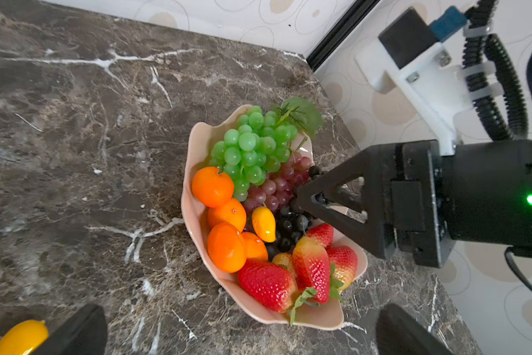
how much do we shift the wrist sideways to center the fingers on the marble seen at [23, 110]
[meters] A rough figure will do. left by 0.22 meters
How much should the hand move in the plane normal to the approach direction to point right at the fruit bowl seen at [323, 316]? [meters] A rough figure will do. right by 0.08 meters / down by 0.16 meters
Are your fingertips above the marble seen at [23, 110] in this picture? no
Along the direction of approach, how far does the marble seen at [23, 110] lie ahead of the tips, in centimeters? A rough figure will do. 21 centimeters
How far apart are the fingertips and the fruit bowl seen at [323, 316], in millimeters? 218 millimeters
